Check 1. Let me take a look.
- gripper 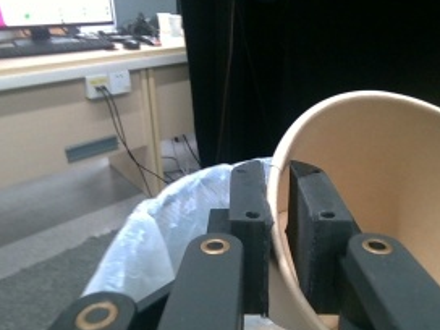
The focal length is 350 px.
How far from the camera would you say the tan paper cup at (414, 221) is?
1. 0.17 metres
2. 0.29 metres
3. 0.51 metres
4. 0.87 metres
1.

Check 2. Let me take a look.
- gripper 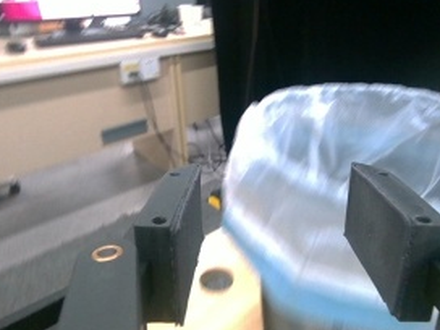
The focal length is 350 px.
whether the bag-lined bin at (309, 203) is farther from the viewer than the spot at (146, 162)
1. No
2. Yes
1.

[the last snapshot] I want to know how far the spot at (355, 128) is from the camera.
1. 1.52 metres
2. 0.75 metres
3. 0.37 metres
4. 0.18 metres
3.

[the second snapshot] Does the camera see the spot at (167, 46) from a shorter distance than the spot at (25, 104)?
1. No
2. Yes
1.

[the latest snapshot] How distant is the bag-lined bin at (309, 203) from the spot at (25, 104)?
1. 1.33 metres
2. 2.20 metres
1.

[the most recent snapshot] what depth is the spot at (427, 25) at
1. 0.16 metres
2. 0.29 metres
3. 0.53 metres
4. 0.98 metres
4.

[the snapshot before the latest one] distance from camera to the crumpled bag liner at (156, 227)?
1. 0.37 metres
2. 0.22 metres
2.

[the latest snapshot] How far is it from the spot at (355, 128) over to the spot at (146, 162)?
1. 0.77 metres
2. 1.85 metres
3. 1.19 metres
2.

